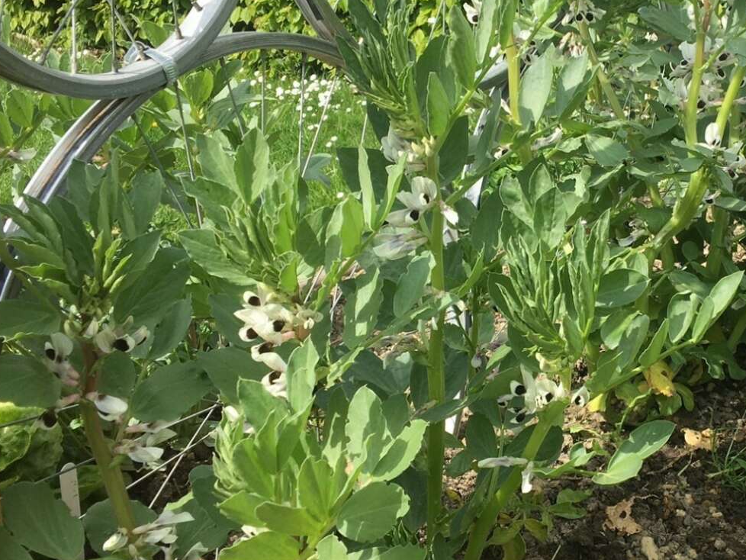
Estimate the distance between the camera and the thick green stem seen at (434, 368).
1.44 m
What is the depth value of the green leaf seen at (17, 381)?
1.28 m
Camera-wise, the plant label tag seen at (71, 494) or the point at (332, 241), which is closer?
The point at (332, 241)
How far into the scene is the point at (73, 381), counting from the camera?
1.30 m
